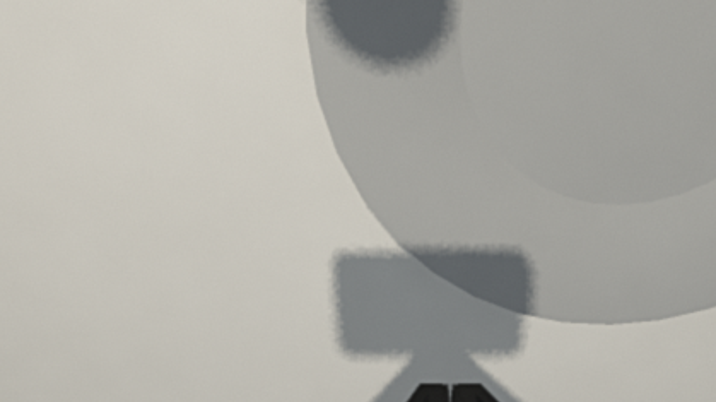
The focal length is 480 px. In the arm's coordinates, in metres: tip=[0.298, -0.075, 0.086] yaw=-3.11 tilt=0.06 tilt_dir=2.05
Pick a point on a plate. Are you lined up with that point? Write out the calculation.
Plate: at (631, 38)
Spot straight below the gripper: (425, 239)
Gap right in the image ≈ 0.068 m
Gap up in the image ≈ 0.068 m
Image right, in the arm's axes = (cos(yaw), sin(yaw)) = (cos(-3.11), sin(-3.11)) = (-1.000, -0.032)
Image up, in the arm's axes = (-sin(yaw), cos(yaw)) = (0.032, -1.000)
Move = gap right × image right + gap up × image up = 0.068 × (-1.000, -0.032) + 0.068 × (0.032, -1.000) = (-0.066, -0.070) m
Target = tip + move = (0.298, -0.075) + (-0.066, -0.070) = (0.232, -0.145) m
Length of the move = √((-0.066)² + (-0.070)²) = 0.096 m
Lined up (within 0.02 m)? 0.096 ≥ 0.02, so no
